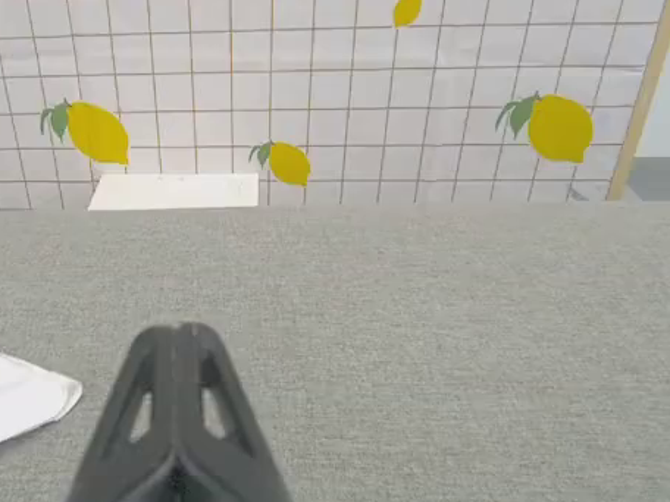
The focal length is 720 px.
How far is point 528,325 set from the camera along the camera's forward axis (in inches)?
14.59

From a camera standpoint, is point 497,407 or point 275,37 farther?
point 275,37

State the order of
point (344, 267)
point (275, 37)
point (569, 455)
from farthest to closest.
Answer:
point (275, 37)
point (344, 267)
point (569, 455)

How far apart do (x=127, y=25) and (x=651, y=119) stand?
0.793 metres

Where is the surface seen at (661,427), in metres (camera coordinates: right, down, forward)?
(0.125, 0.070, 0.318)

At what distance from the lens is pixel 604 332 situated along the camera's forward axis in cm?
37.1

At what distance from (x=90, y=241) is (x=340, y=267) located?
0.493ft

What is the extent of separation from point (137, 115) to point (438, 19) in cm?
38.1

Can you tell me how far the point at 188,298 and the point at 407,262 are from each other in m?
0.123

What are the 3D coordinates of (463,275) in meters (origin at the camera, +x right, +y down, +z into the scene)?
(0.064, 0.013, 0.408)

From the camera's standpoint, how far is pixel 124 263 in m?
0.401

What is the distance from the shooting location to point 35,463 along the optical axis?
0.880 ft

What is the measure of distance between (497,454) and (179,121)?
2.438 feet

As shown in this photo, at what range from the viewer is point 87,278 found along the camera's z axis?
38.4cm

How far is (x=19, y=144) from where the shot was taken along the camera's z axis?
36.84 inches

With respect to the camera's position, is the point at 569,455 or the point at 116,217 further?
the point at 116,217

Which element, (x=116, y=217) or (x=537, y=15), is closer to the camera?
(x=116, y=217)

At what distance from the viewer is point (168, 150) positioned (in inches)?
38.01

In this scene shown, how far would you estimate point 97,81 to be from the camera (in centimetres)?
90.2

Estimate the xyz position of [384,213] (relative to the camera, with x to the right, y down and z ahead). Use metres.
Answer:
(0.027, -0.023, 0.467)

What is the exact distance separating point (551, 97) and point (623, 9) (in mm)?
117

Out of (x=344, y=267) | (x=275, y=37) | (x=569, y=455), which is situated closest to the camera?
(x=569, y=455)

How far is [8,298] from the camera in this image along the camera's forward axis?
36.2 centimetres
